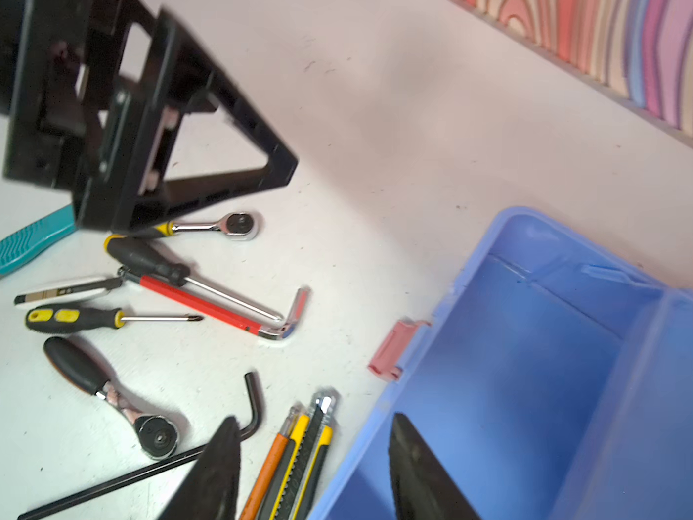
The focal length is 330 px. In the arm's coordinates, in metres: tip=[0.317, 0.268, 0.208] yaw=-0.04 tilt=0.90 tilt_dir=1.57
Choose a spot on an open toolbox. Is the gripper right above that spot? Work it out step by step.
Open toolbox: pixel (511, 384)
Going straight down, the gripper lands at: (318, 415)
Gap right in the image ≈ 0.156 m
Gap up in the image ≈ 0.019 m
Image right, in the arm's axes = (cos(yaw), sin(yaw)) = (cos(-0.04), sin(-0.04)) = (0.999, -0.040)
Image up, in the arm's axes = (-sin(yaw), cos(yaw)) = (0.040, 0.999)
Move = gap right × image right + gap up × image up = 0.156 × (0.999, -0.040) + 0.019 × (0.040, 0.999) = (0.157, 0.013) m
New position = tip + move = (0.317, 0.268) + (0.157, 0.013) = (0.474, 0.281) m
Distance to move = √(0.157² + 0.013²) = 0.158 m
Lined up (within 0.02 m)? 0.158 ≥ 0.02, so no
